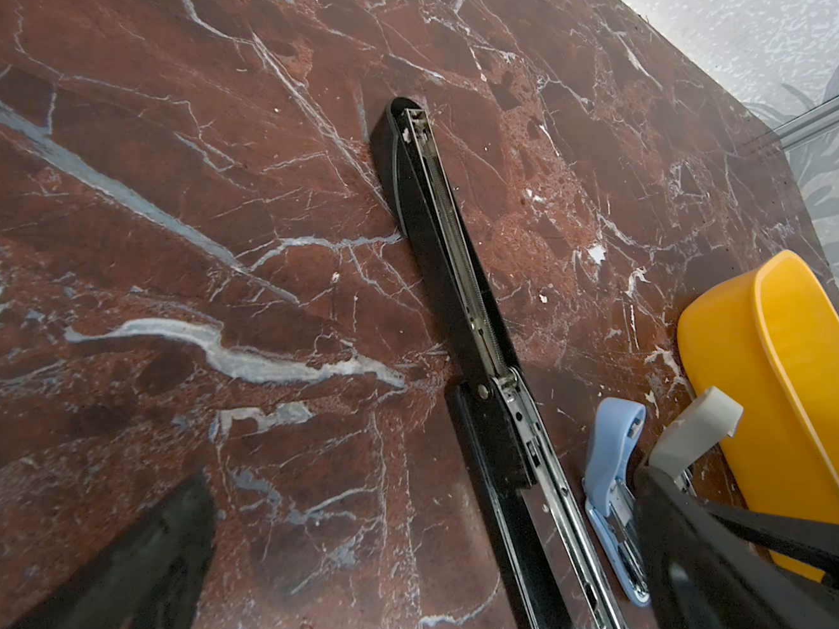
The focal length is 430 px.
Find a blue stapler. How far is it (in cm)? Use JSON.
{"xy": [621, 416], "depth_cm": 20.7}
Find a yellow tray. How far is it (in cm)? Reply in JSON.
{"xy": [765, 344], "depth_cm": 27.0}
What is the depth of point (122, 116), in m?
0.172
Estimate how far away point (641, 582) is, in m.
0.227
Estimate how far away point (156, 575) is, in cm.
7.6
